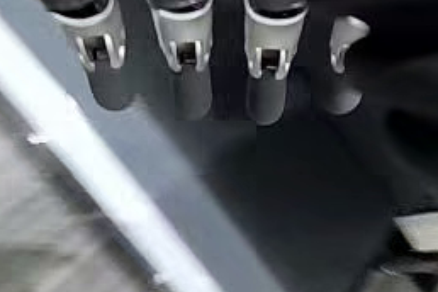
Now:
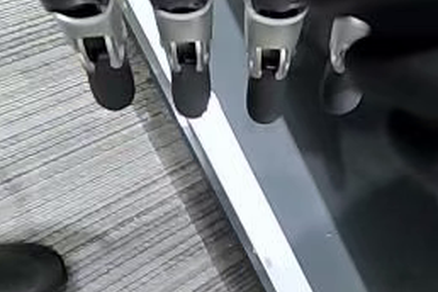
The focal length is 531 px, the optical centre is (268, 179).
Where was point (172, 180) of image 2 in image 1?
[25, 165]
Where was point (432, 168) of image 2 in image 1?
on the gripper
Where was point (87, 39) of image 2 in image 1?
on the gripper
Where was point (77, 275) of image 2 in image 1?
out of view
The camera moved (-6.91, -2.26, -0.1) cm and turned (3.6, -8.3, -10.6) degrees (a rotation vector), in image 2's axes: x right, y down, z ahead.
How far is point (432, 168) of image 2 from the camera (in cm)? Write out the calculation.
Match in image 1: it moves with the camera, so can't triangulate
Estimated depth ≈ 6.3 cm
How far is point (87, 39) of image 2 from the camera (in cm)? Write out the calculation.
Match in image 1: it moves with the camera, so can't triangulate
Estimated depth ≈ 15.3 cm
